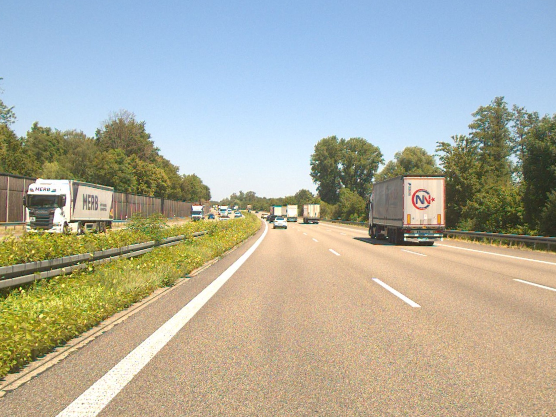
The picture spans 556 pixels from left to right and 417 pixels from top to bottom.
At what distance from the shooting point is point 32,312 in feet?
30.7

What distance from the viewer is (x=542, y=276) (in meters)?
19.2

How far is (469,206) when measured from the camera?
62861 mm

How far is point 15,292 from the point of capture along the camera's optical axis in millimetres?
10759

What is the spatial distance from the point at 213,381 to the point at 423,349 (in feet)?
9.37

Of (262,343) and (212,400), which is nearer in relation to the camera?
(212,400)

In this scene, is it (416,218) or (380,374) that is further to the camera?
(416,218)

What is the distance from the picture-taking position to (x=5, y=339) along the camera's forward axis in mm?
7189

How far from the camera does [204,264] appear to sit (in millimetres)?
23303

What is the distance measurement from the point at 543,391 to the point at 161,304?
7.92m

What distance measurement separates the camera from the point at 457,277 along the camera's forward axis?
18.8 m

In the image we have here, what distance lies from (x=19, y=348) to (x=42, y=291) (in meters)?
4.30

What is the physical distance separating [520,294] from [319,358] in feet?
26.4

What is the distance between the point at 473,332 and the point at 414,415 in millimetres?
4286

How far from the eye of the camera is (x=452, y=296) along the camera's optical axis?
14.1m

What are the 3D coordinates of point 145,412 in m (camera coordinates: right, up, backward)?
(-1.06, -1.56, -5.68)

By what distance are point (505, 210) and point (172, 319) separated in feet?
157

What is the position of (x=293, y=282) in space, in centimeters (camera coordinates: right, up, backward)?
(38, -174, -1738)

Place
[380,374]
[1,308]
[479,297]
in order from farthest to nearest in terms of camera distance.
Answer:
1. [479,297]
2. [1,308]
3. [380,374]

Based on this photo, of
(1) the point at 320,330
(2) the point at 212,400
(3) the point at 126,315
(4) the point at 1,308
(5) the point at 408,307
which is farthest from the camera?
(5) the point at 408,307

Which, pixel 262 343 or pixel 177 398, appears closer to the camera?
pixel 177 398

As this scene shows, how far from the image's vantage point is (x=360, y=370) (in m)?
7.20

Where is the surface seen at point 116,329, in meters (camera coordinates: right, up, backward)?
(-2.28, -1.63, -10.05)
